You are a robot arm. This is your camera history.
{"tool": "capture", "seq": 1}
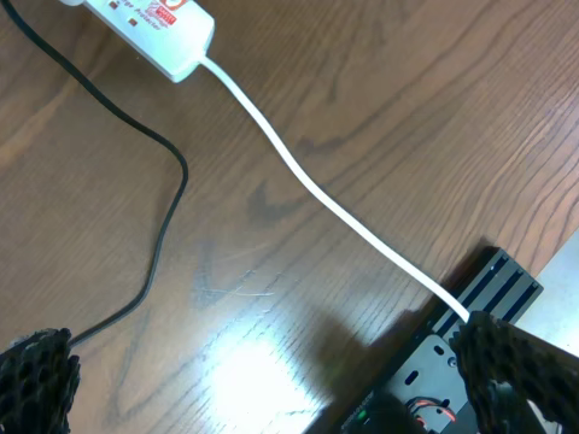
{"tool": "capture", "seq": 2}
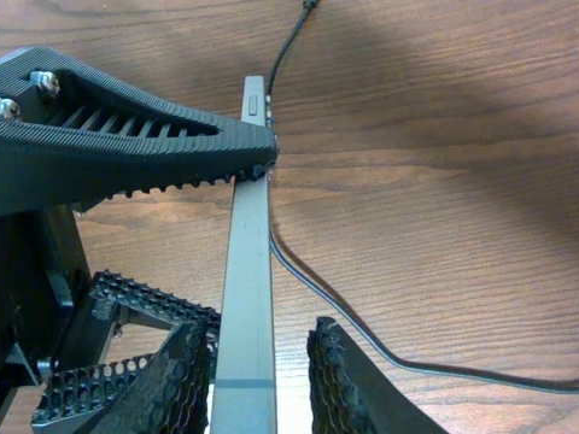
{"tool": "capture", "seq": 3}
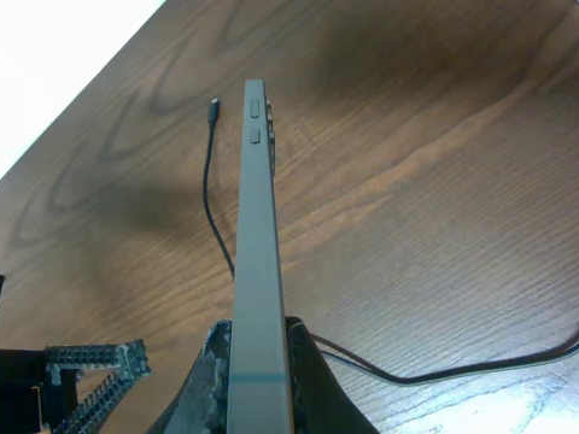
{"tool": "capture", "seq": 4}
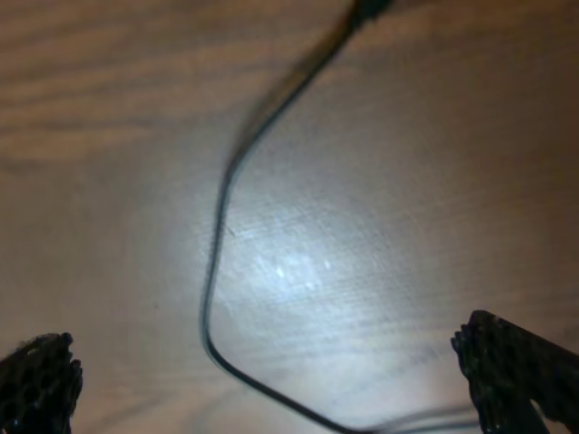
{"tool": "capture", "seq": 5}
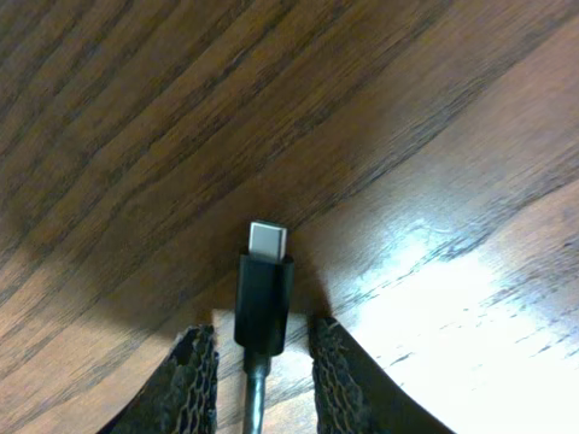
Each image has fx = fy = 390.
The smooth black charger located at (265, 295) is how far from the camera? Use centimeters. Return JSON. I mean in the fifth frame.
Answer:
{"result_cm": 8.5}
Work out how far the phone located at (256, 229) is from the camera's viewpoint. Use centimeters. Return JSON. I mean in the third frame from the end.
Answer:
{"result_cm": 8.9}
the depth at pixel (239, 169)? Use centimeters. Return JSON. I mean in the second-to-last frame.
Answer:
{"result_cm": 21.0}
